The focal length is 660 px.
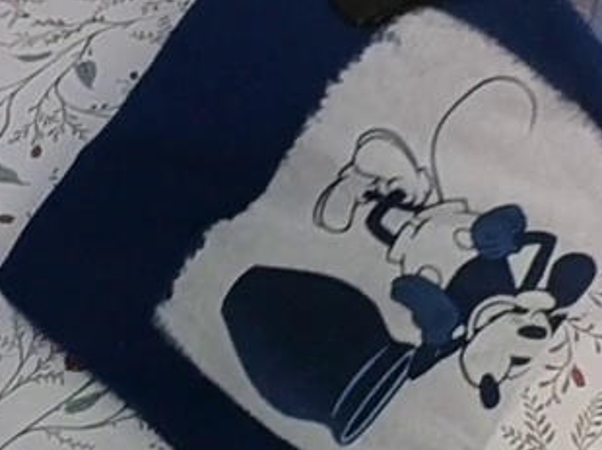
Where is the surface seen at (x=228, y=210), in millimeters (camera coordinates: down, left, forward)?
(-6, 28, 253)

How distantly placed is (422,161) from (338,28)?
0.057m

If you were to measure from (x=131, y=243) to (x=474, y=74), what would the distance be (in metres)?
0.150

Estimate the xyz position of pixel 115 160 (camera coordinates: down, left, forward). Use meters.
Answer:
(-0.027, 0.075, 0.262)

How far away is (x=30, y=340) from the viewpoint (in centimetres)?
28.1

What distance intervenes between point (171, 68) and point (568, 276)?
166 millimetres

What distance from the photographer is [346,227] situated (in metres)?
0.244

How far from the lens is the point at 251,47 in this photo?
0.777 ft

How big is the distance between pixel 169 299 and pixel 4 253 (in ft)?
0.355

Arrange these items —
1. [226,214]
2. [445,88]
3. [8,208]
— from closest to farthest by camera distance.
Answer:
1. [445,88]
2. [226,214]
3. [8,208]

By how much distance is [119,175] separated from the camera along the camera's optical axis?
26.3cm

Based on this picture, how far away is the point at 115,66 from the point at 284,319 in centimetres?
24.0

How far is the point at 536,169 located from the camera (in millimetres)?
234

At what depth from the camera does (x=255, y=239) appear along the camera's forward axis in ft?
0.827

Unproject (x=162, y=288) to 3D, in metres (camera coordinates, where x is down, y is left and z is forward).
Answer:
(0.025, 0.056, 0.263)

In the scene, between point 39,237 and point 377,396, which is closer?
point 377,396

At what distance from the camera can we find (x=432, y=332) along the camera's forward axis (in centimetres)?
23.7

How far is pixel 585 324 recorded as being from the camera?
322mm

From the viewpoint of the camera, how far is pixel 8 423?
255 millimetres

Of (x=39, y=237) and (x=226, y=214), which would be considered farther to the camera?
(x=39, y=237)

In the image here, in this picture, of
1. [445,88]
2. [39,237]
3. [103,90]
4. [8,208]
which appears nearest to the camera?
[445,88]

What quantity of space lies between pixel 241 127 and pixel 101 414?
0.438ft

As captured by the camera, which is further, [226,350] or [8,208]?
[8,208]
